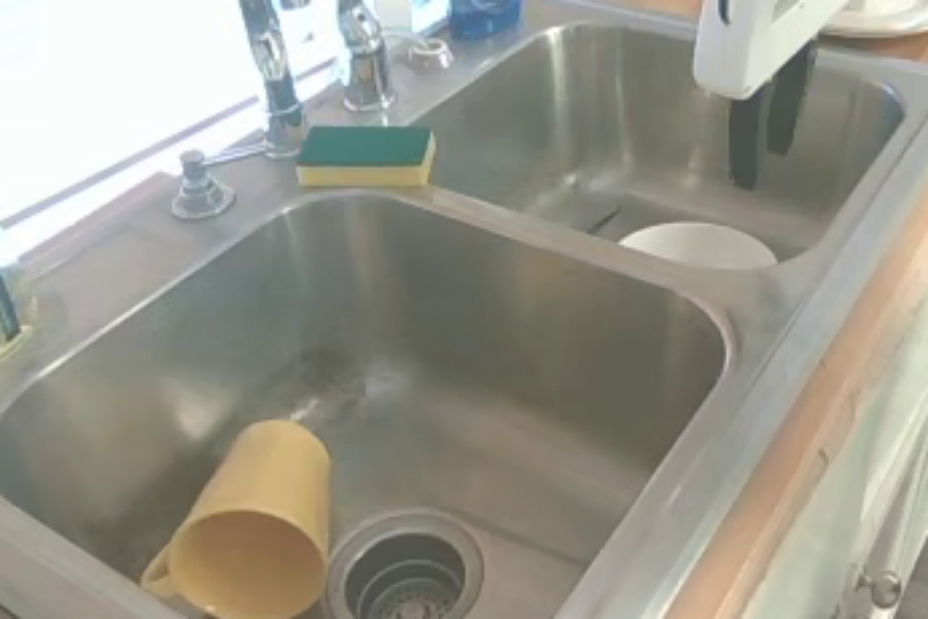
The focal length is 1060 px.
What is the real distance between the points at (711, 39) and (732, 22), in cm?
1.7
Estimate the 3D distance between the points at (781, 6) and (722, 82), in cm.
6.2
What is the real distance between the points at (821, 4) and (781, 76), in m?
0.069
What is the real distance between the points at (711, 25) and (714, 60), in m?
0.021
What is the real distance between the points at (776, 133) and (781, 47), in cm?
12.9
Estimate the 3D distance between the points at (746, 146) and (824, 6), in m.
0.106
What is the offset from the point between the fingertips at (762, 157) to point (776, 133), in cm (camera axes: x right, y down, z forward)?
1.3, -1.9, 1.8
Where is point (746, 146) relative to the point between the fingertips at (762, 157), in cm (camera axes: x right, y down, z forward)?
-2.0, -0.5, -4.6
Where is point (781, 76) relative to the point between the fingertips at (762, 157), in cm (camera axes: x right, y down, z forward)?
1.2, -5.7, -0.6
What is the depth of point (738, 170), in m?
0.729
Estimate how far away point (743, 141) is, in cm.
71.0
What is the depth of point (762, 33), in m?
0.620
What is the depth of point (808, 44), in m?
0.728
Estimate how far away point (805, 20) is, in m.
0.681
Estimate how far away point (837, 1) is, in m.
0.728
